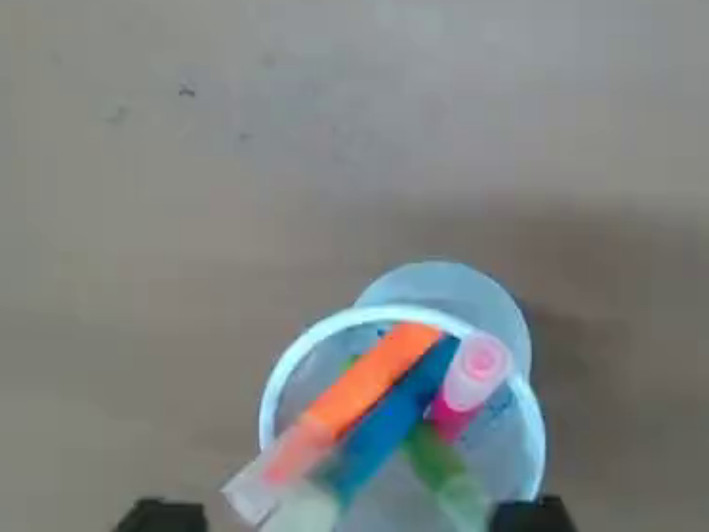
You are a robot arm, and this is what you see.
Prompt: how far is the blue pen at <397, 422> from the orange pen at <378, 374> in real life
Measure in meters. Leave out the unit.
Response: 0.021

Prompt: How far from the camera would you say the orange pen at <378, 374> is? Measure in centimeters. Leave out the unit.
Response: 23.6

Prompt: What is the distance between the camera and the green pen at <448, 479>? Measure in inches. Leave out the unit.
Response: 9.3

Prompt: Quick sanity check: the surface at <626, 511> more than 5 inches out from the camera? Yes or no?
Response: yes

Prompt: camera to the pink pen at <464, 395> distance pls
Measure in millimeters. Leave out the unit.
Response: 223

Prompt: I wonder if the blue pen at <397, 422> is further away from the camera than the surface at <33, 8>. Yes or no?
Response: no

